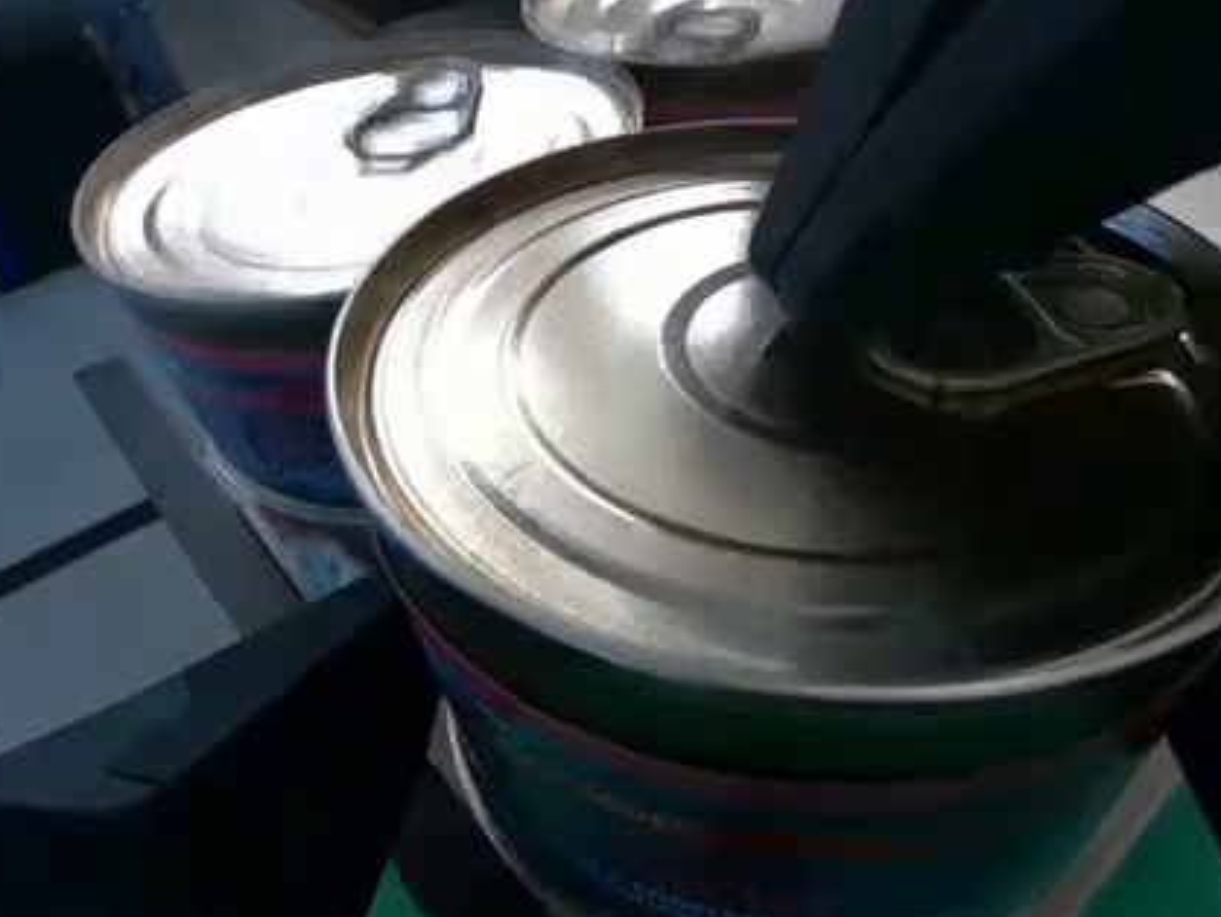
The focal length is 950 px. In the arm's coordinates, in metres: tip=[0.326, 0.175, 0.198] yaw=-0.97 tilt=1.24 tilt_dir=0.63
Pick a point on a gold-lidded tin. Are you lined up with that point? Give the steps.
Gold-lidded tin: pixel (822, 442)
Where the gripper would land if lowered straight down: (799, 599)
Offset right in the picture ≈ 0.002 m
Offset up in the picture ≈ -0.009 m (measured in the arm's xy plane; from this camera angle, the point appears above the landing spot)
Picture right, in the arm's axes = (cos(yaw), sin(yaw)) = (cos(-0.97), sin(-0.97)) = (0.565, -0.825)
Picture up, in the arm's axes = (-sin(yaw), cos(yaw)) = (0.825, 0.565)
Move = offset right · picture right + offset up · picture up = 0.002 · (0.565, -0.825) + (-0.009) · (0.825, 0.565) = (-0.006, -0.007) m
Target = tip + move = (0.326, 0.175) + (-0.006, -0.007) = (0.320, 0.168) m
Length of the move = √((-0.006)² + (-0.007)²) = 0.009 m
Lined up (within 0.02 m)? 0.009 < 0.02, so yes
